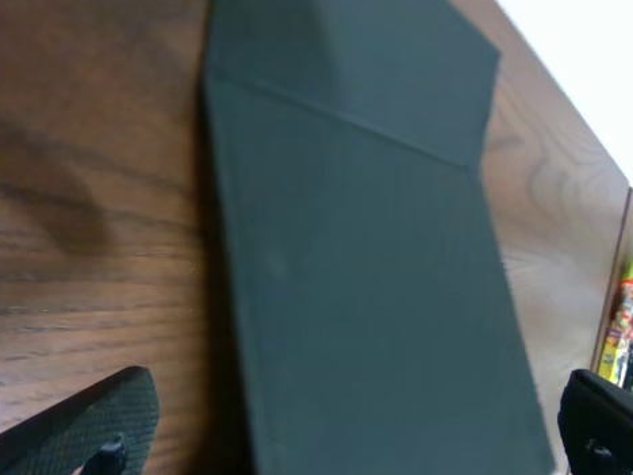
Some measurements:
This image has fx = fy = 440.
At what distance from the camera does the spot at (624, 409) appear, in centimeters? ~6.9 centimeters
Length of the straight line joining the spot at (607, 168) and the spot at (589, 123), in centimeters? ~14.2 centimeters
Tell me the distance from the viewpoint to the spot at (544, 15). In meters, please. ~0.286 meters
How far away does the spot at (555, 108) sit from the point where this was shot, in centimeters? ~37.0 centimeters
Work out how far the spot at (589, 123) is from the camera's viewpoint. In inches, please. ~18.9 inches
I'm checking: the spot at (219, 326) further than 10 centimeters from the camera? yes
